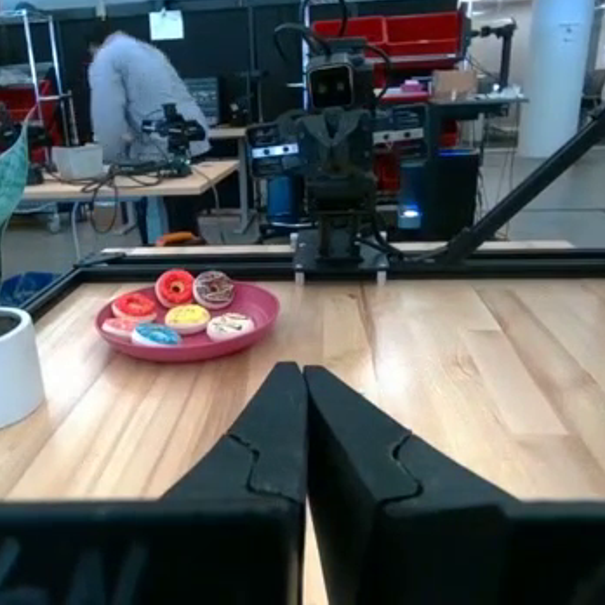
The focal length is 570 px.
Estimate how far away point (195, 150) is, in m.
2.336
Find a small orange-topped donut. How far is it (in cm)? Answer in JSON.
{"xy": [132, 308], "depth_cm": 62.5}
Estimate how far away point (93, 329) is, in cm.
63.6
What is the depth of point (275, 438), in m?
0.074
